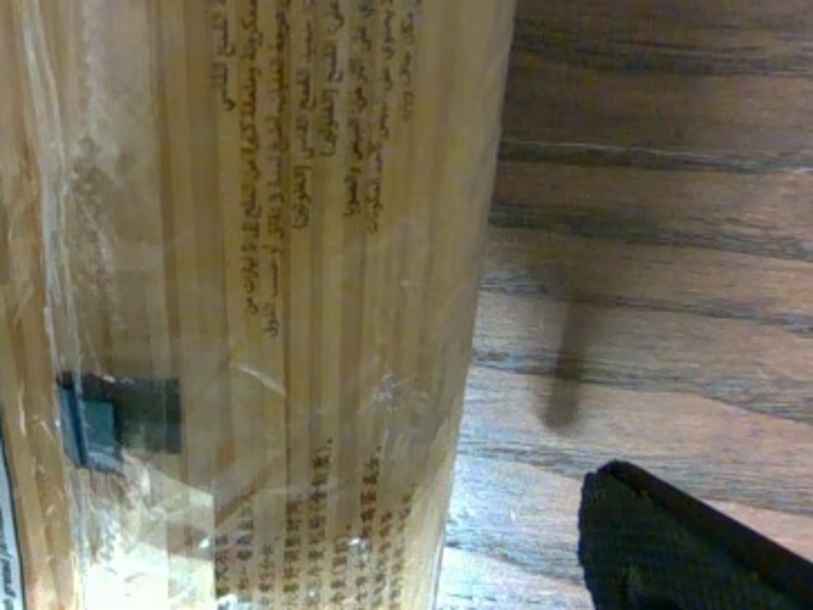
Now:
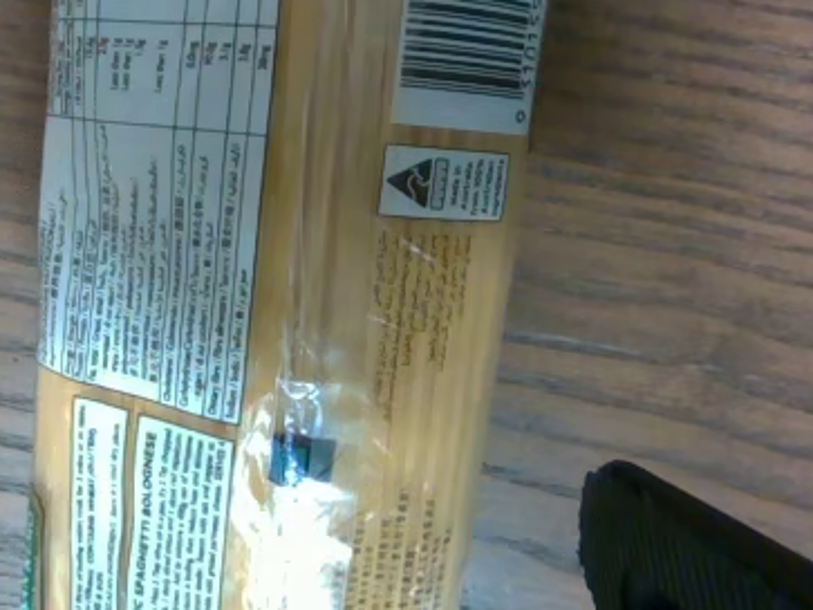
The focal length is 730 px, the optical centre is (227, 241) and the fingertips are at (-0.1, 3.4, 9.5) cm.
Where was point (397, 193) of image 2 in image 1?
out of view
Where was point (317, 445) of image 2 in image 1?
[133, 395]
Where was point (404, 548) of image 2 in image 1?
[329, 540]
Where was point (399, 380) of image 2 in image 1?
[291, 257]
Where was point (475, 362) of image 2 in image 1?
[443, 207]
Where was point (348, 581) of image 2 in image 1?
[237, 602]
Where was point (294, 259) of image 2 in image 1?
[37, 29]
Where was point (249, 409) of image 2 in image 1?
[10, 330]
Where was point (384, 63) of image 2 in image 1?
out of view
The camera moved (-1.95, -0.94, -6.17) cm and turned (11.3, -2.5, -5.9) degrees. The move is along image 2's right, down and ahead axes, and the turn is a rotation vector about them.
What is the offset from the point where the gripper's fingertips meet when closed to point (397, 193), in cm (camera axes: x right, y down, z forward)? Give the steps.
Same point in image 1: out of view, so can't triangulate
Depth ≈ 11.7 cm
Right of the camera = (x - centre x) · depth / focal length = (397 - 227) · 11.7 / 730 = 2.7 cm
Down from the camera = (y - centre y) · depth / focal length = (193 - 241) · 11.7 / 730 = -0.8 cm
Offset = (right, down, depth) - fingertips = (2.7, -0.8, 11.7) - (-0.1, 3.4, 9.5) = (2.8, -4.2, 2.2) cm
Between the fingers? no
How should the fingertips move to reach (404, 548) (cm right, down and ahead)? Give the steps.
Same point in image 1: (329, 540)
Lens distortion: small
Without the rotation = (329, 540) rotated by (-11.3, 2.5, 5.9) degrees = (332, 740)
Shift in y = 740 - 548 = 192 px
Pixels from centre = 740 - 241 = 499 px
Depth = (focal length · move down - pixels from centre · move ahead) / shift = (730 · (-0.94) - 499 · (-6.17)) / 192 = (-686.2 - (-3078.83)) / 192 = 2392.63 / 192 = 12.5 cm
Right of the camera = (x - centre x) · depth / focal length = (404 - 227) · 12.5 / 730 = 3.0 cm
Down from the camera = (y - centre y) · depth / focal length = (548 - 241) · 12.5 / 730 = 5.3 cm
Offset = (right, down, depth) - fingertips = (3.0, 5.3, 12.5) - (-0.1, 3.4, 9.5) = (3.1, 1.9, 3.0) cm
Between the fingers? no
